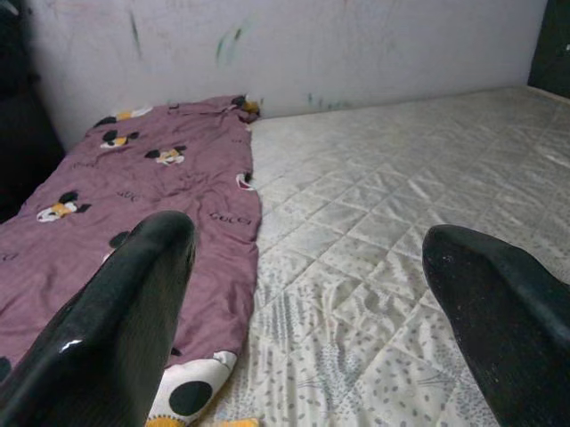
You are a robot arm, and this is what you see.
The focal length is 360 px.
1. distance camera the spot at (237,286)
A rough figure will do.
Somewhere near 58 centimetres.
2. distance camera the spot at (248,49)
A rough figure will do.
Somewhere near 125 centimetres.
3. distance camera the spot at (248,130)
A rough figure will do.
Somewhere near 123 centimetres.
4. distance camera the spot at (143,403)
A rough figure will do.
Somewhere near 7 centimetres.
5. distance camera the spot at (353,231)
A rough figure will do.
Somewhere near 72 centimetres.
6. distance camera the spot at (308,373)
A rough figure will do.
Somewhere near 48 centimetres.
